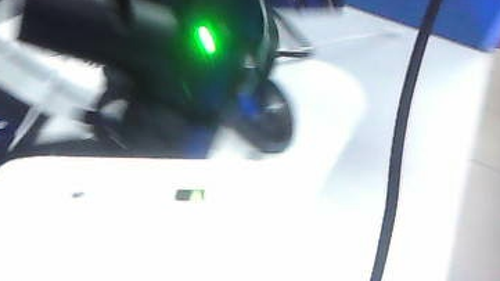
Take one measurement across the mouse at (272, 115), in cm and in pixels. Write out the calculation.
Actual span ~ 5.2 cm
Edge pixels: (244, 136), (289, 104)
Span in pixels = sqrt((289 - 244)**2 + (136 - 104)**2) = 55 px
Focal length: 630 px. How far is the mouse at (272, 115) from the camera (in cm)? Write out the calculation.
Depth = focal length * actual span / span in pixels = 630 * 5.2 / 55 = 59.6 cm
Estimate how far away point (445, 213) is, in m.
0.600
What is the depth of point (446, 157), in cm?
65.1
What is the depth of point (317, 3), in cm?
27.1
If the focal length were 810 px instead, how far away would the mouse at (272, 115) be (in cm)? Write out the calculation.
Depth = focal length * actual span / span in pixels = 810 * 5.2 / 55 = 76.6 cm
